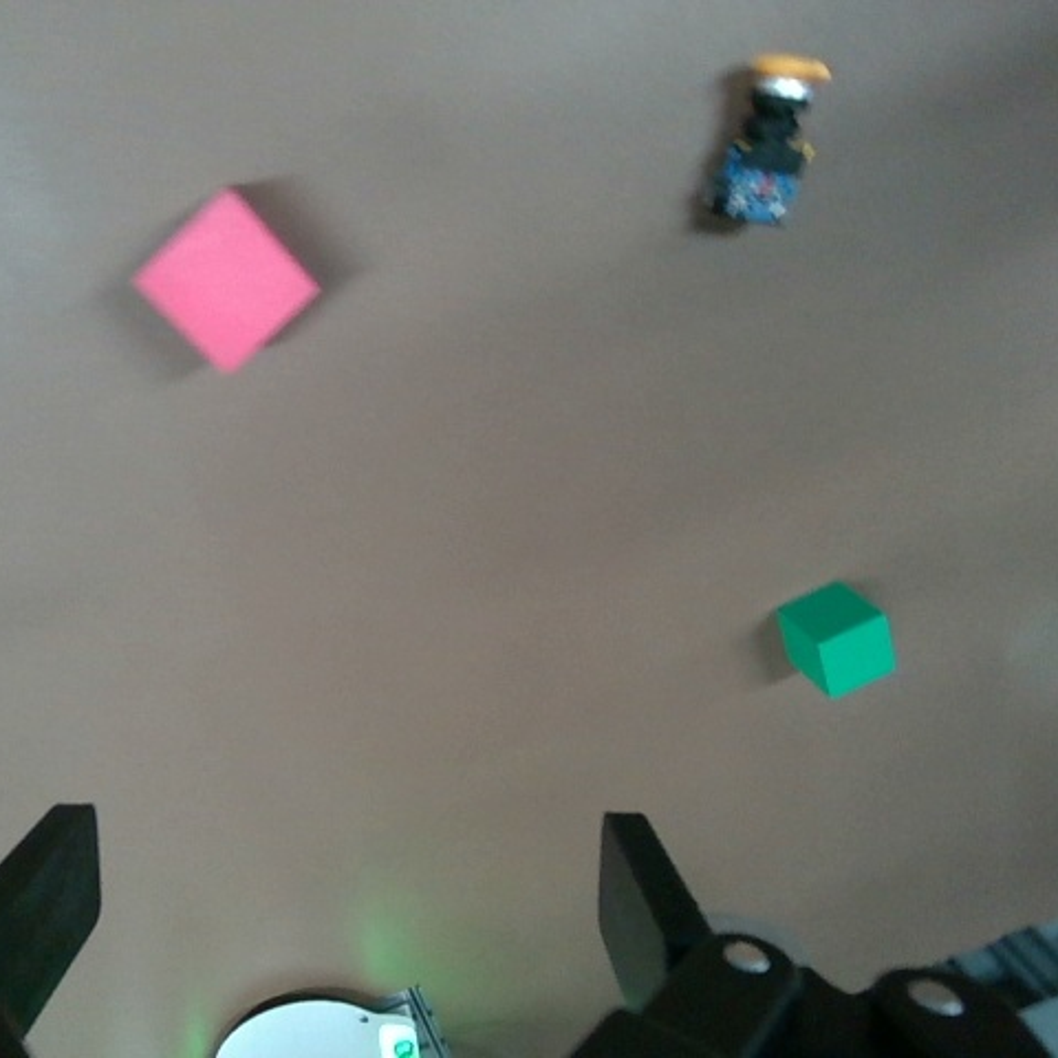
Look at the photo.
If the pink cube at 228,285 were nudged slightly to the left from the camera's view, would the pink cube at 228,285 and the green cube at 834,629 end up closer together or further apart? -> further apart
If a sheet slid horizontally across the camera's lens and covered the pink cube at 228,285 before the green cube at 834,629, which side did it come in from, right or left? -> left
